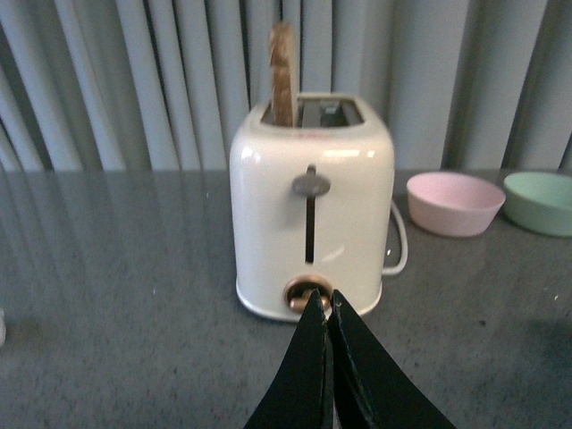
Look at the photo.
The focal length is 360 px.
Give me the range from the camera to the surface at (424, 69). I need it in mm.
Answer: I'd say 555 mm.
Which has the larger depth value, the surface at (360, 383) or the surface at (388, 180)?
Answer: The surface at (388, 180) sits farther back.
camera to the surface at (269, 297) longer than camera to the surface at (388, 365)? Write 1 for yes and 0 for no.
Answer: 1
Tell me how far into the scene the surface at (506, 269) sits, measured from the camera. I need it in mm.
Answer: 377 mm or so.
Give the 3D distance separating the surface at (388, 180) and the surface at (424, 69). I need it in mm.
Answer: The distance is about 394 mm.
